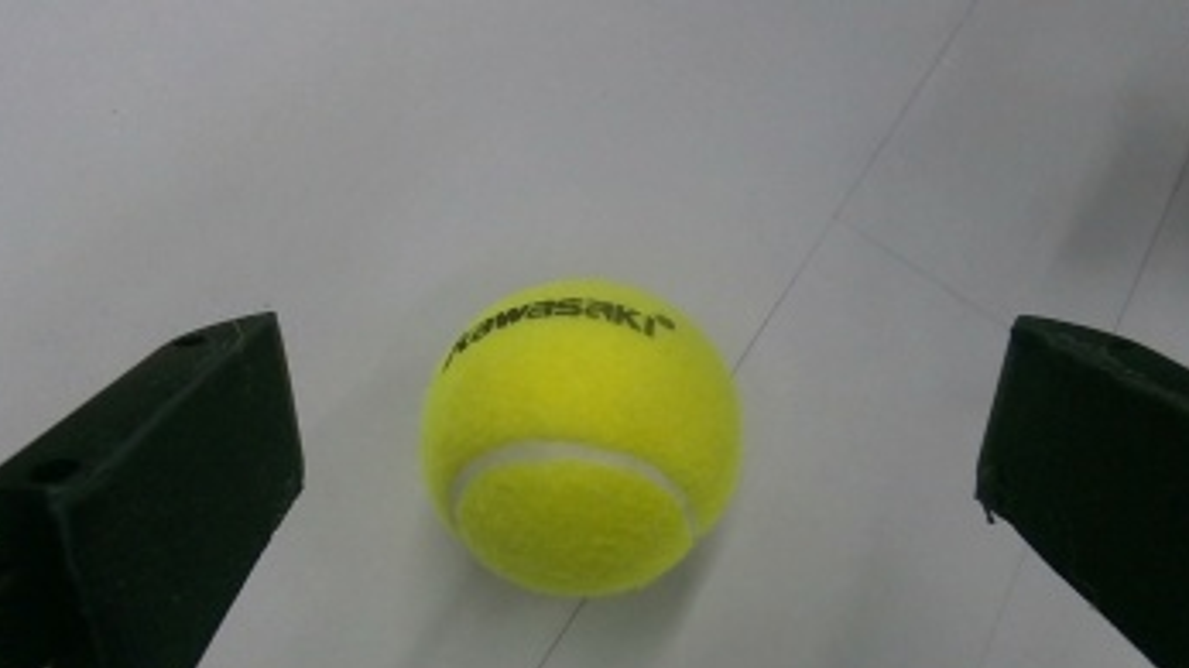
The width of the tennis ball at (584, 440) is 6.1 centimeters.
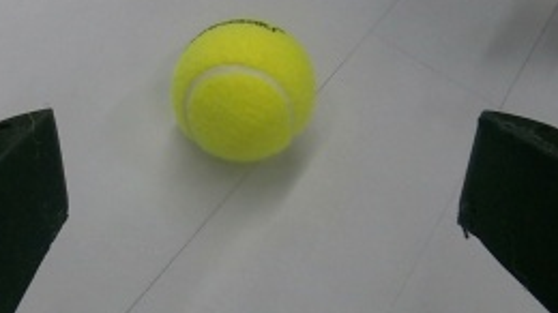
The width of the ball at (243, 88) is 6.3 centimeters.
